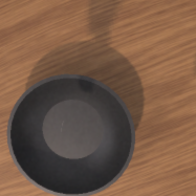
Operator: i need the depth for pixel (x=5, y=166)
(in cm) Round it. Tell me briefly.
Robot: 28 cm from the camera.
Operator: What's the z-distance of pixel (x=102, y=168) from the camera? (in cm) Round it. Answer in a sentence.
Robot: It's about 26 cm away.
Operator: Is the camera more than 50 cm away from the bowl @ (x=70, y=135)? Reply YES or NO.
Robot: NO.
